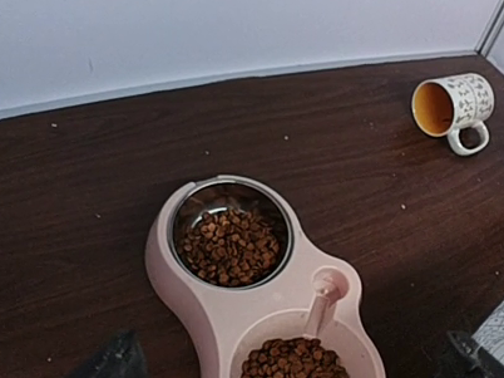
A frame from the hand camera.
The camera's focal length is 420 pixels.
**Would the hand remain short of the pink double bowl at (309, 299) following a 100mm forward move along its axis?**
Yes.

**left or right for the pink double bowl**
Right.

